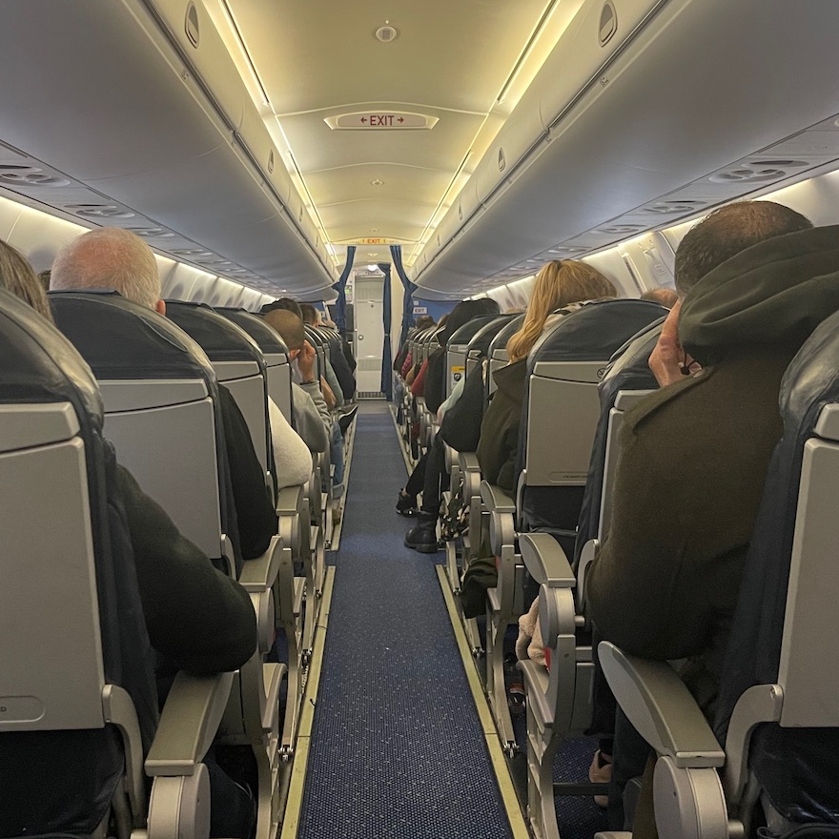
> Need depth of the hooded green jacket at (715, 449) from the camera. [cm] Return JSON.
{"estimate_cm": 103.8}
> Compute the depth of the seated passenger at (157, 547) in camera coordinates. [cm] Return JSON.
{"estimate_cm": 103.9}
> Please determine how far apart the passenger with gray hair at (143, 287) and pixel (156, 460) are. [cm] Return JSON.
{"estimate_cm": 42.2}
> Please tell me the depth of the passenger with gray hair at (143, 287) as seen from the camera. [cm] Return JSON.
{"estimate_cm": 161.4}
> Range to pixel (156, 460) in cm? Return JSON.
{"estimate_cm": 134.2}
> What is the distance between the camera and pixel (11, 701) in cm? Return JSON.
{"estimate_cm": 88.2}
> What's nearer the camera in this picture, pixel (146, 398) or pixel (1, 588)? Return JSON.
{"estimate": "pixel (1, 588)"}
